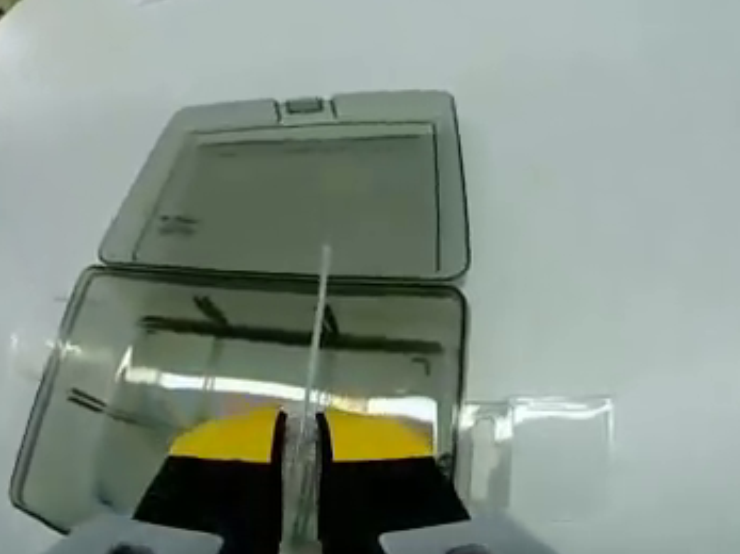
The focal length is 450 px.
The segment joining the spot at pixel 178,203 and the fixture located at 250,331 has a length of 78 mm.
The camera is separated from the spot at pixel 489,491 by 162 mm.
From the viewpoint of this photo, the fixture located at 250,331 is 202 mm away.
